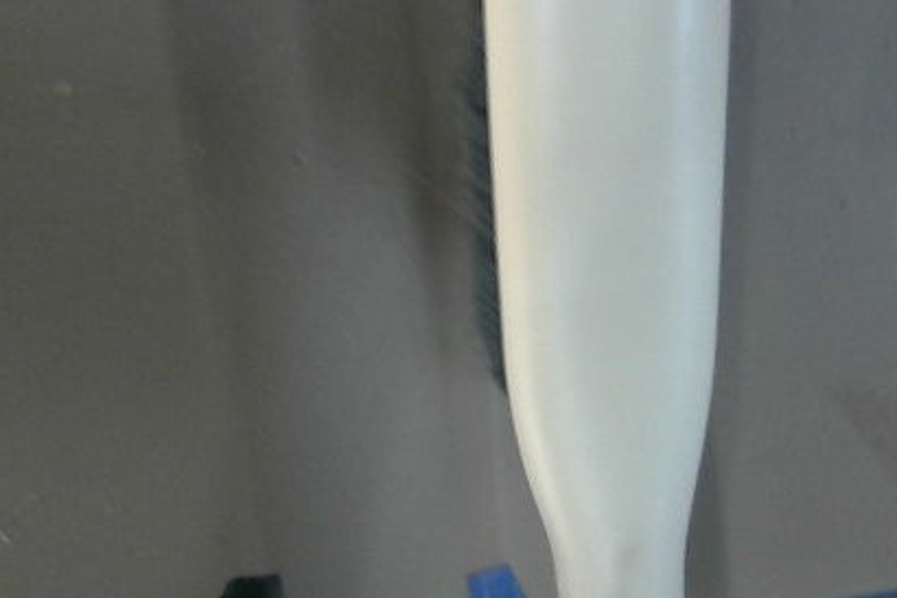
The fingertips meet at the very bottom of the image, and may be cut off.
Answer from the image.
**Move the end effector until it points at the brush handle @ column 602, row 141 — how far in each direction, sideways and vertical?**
0.1 in to the right; 2.8 in up

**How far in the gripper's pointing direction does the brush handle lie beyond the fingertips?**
0.3 in

